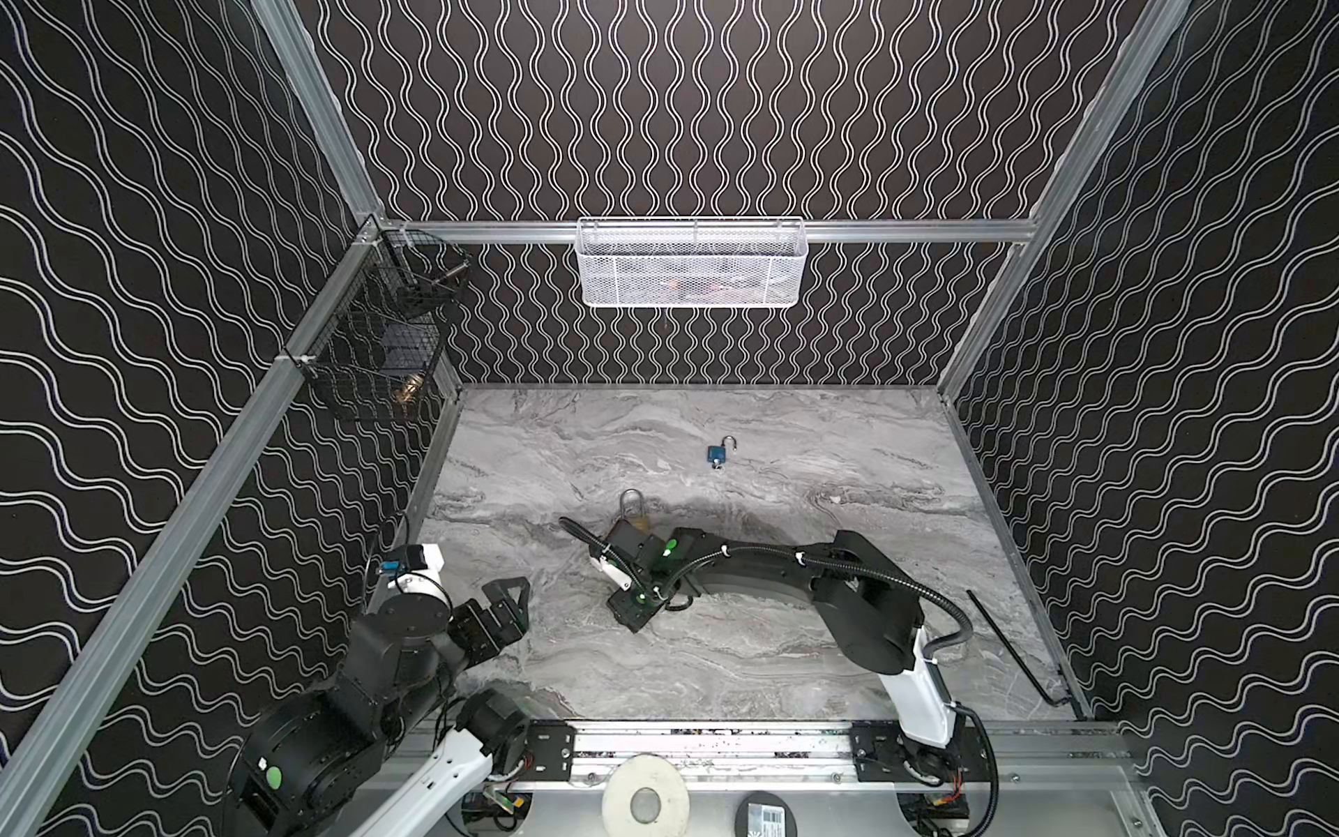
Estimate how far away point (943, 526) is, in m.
1.00
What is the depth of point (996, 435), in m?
1.09
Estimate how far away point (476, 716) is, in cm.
66.3
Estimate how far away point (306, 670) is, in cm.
78.2
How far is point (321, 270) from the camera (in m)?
0.82
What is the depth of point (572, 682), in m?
0.83
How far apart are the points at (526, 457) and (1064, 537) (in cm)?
101.1
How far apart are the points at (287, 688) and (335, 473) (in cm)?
32.0
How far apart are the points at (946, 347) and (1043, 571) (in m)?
0.51
